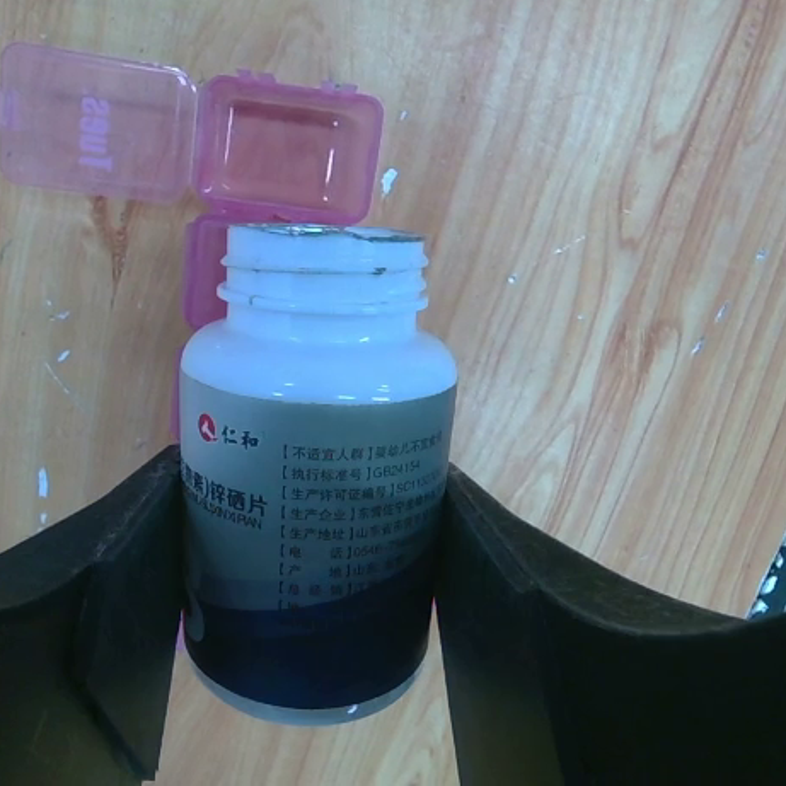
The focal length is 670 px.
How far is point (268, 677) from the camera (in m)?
0.113
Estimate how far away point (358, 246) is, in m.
0.101
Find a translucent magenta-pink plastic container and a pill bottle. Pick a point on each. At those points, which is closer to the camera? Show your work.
Translucent magenta-pink plastic container: at (94, 125), depth ≈ 14.0 cm
Pill bottle: at (317, 398), depth ≈ 10.1 cm
Depths: 10.1 < 14.0
Closer: pill bottle
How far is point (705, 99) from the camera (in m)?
0.160
